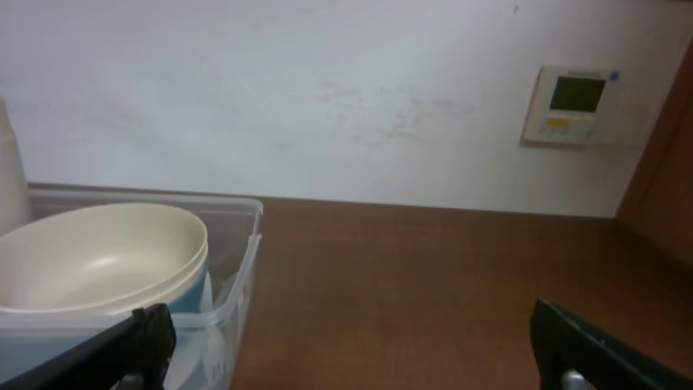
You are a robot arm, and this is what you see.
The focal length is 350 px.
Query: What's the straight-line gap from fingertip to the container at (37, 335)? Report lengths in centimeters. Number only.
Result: 23.3
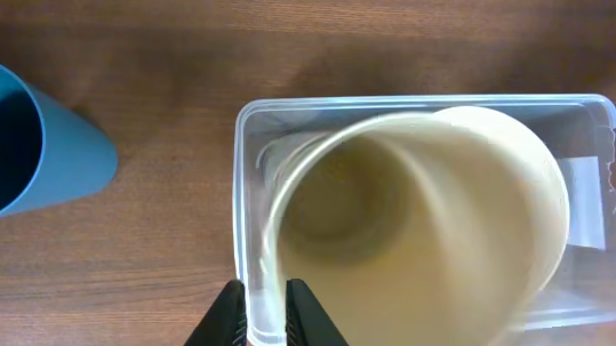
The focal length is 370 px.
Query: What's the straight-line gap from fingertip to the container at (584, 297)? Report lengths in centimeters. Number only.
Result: 35.6
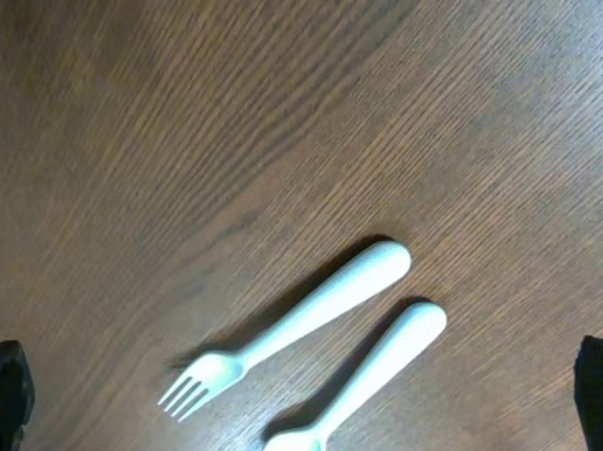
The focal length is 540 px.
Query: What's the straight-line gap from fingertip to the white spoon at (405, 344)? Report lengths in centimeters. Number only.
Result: 18.7
